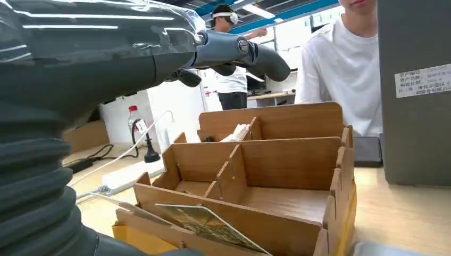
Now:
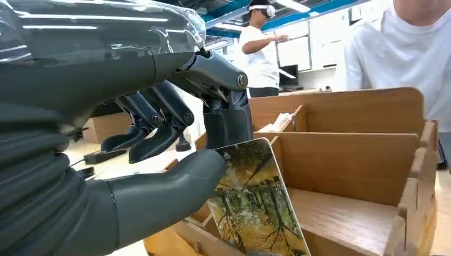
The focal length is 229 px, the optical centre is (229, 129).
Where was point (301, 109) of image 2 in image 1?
[256, 120]
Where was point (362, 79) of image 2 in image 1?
[319, 85]
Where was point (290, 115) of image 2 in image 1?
[247, 126]
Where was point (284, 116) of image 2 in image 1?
[242, 126]
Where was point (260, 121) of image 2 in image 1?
[222, 132]
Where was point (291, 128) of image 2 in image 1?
[249, 136]
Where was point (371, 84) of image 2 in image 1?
[328, 89]
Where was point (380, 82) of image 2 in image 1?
[335, 88]
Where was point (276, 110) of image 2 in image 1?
[235, 121]
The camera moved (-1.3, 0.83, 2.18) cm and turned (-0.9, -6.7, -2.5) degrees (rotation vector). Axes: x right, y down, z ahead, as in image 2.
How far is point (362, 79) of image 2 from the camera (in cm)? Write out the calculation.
Match in image 1: (319, 85)
Lens distortion: small
With the camera's turn undone = (319, 85) rotated by (0.9, 6.7, 2.5) degrees = (354, 83)
Disparity in x = 354 - 362 = -8 px, too small to triangulate
Estimated depth ≈ 66.2 cm
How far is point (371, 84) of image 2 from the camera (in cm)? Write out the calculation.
Match in image 1: (328, 89)
Lens distortion: small
With the camera's turn undone = (328, 89) rotated by (0.9, 6.7, 2.5) degrees = (364, 88)
Disparity in x = 364 - 371 = -7 px, too small to triangulate
Estimated depth ≈ 65.5 cm
